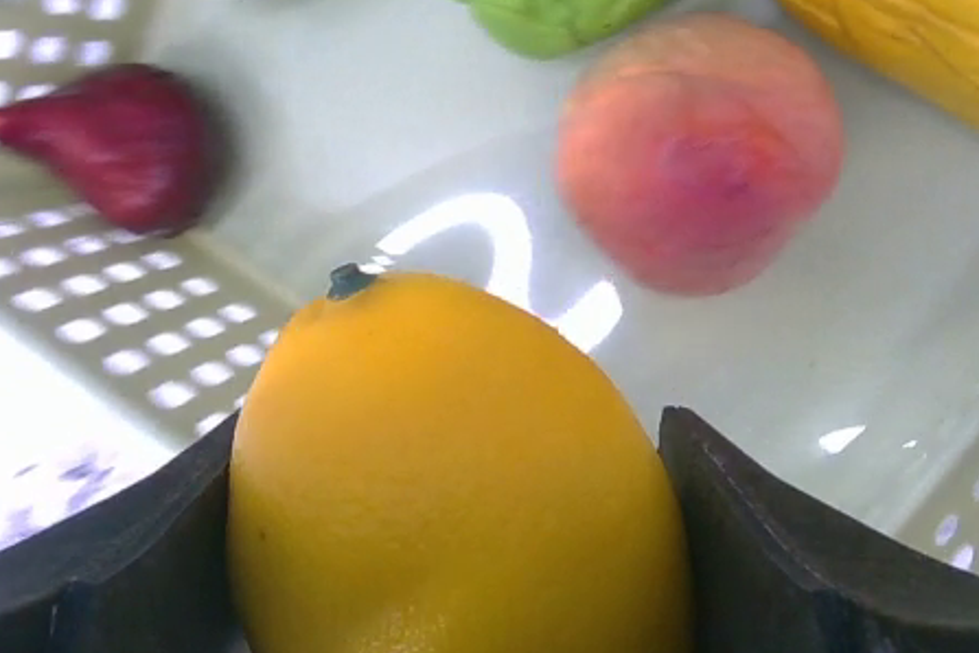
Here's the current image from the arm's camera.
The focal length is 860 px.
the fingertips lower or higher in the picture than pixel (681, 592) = higher
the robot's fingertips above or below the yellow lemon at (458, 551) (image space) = above
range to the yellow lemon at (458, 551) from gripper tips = 5.7 centimeters
